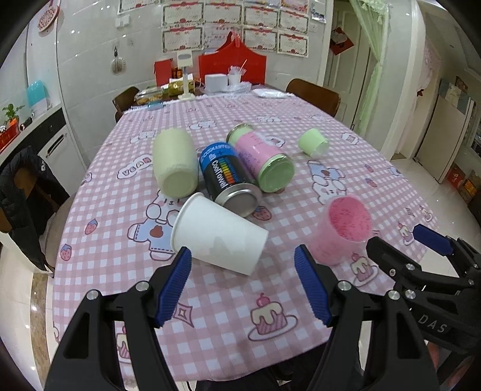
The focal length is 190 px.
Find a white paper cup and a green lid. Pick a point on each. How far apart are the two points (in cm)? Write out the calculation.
White paper cup: at (216, 235), depth ≈ 17.2 cm
Green lid: at (277, 174), depth ≈ 27.4 cm
Offset in the image plane ≈ 10.5 cm
Depth offset = 27.4 - 17.2 = 10.2 cm
Straight-line distance = √(offset in the image plane² + depth offset²) = √(10.5² + 10.2²) = 14.6 cm
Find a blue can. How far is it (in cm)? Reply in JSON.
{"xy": [229, 179], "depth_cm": 22.1}
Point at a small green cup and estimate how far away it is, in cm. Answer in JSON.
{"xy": [312, 147], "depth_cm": 35.7}
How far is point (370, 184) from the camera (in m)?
0.336
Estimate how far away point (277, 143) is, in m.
0.424
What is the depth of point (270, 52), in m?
1.040
